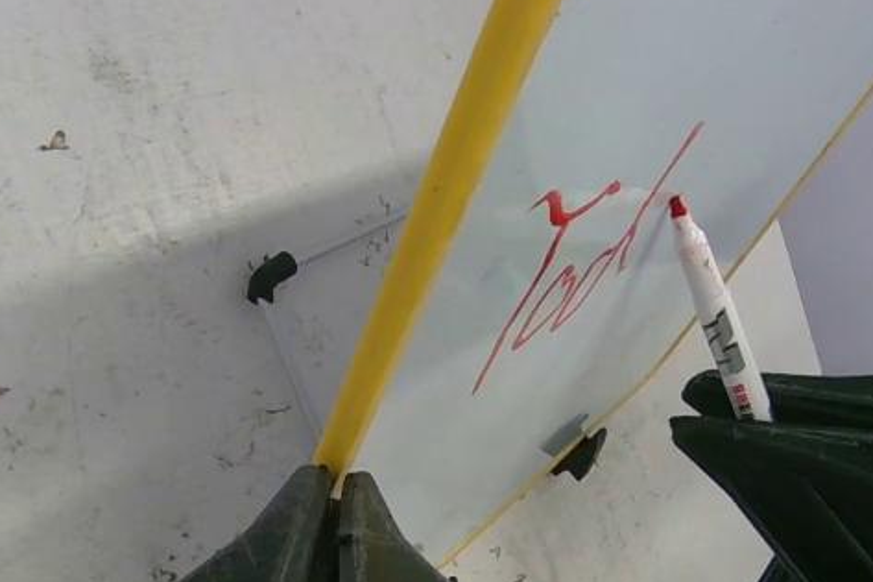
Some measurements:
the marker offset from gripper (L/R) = Right: 9.3 cm
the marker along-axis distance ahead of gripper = 7.6 cm
